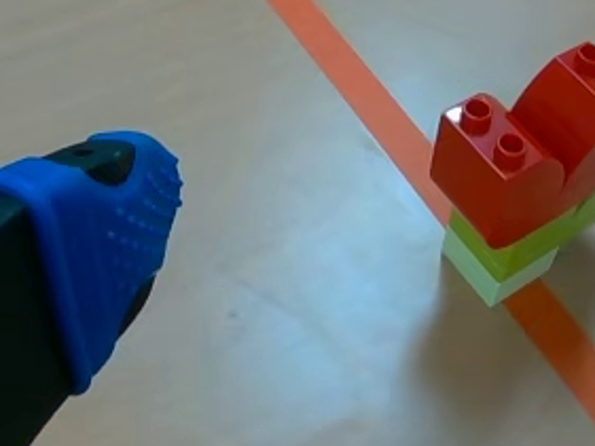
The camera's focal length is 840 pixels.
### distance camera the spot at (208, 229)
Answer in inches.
13.3 inches

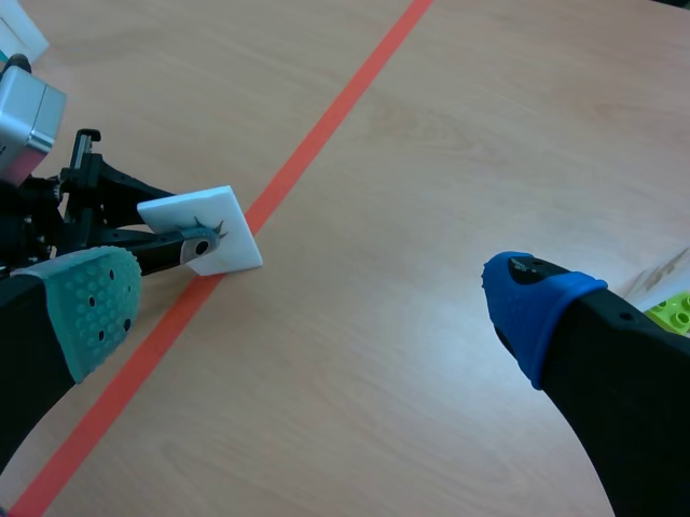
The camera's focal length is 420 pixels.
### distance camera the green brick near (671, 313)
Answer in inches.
11.4 inches

